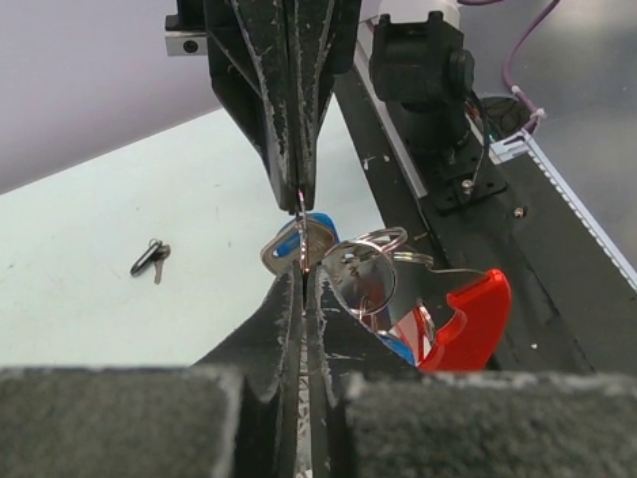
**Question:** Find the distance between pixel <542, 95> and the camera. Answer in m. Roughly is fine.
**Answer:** 0.58

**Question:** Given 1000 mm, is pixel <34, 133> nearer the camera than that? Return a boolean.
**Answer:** true

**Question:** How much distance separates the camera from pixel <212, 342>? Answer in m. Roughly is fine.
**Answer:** 0.50

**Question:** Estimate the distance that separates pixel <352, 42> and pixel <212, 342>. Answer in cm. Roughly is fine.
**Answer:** 35

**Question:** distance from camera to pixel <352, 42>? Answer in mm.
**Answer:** 218

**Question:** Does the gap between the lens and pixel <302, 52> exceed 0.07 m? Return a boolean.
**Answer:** true

